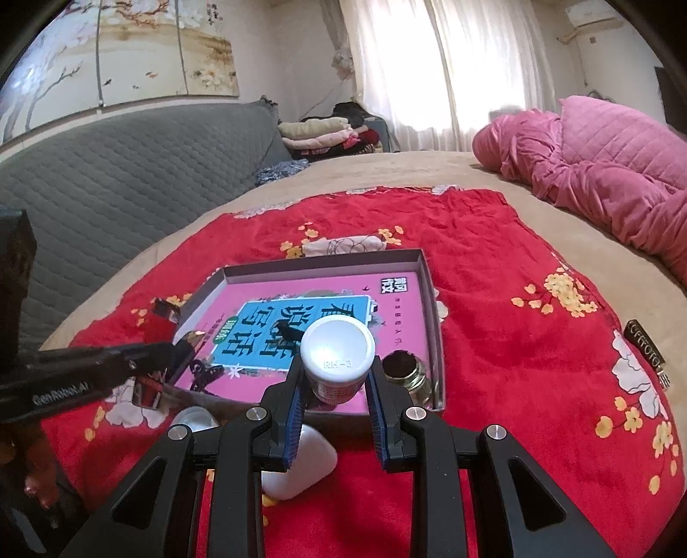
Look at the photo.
Give the depth of pixel (171, 154) relative to the camera.

Pixel (171, 154) lies at roughly 81.1 cm from the camera.

Pixel (255, 146) is further than pixel (353, 448) by how much?

With pixel (353, 448) set to zero depth, pixel (255, 146) sits at 119.9 cm.

Let me know the depth of pixel (380, 426).

From where the picture was taken, pixel (380, 426) is about 7.2 cm away.

How far is pixel (387, 394) from where the picture was taken?

From the viewpoint of this photo, pixel (387, 394) is 8.5 cm away.

From this vantage point, how far off is pixel (260, 136)?

Pixel (260, 136) sits 141.3 cm from the camera.

What is the distance between the camera and pixel (152, 374)?

The distance between the lens and pixel (152, 374) is 14.2 cm.

